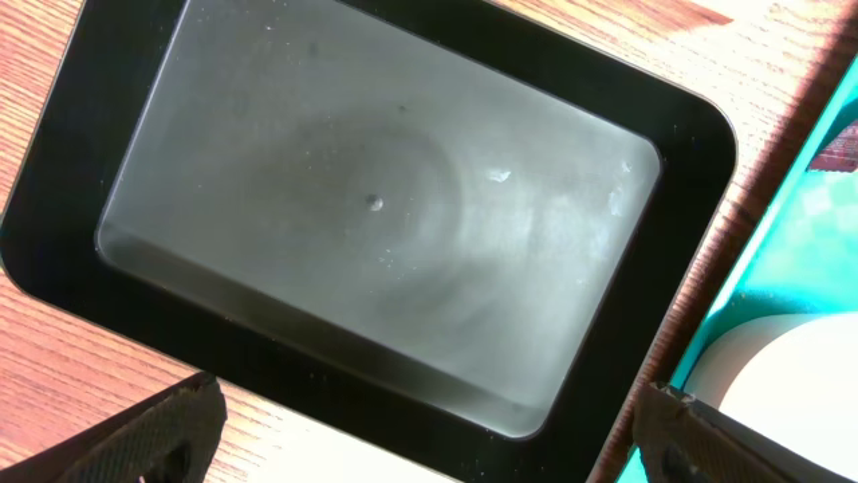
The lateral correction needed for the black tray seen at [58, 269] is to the left.
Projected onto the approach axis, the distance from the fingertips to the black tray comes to 10 centimetres.
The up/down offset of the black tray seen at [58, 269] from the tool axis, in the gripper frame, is 3 centimetres down.
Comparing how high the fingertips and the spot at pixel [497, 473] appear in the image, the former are higher.
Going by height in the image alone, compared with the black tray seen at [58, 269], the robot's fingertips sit lower.
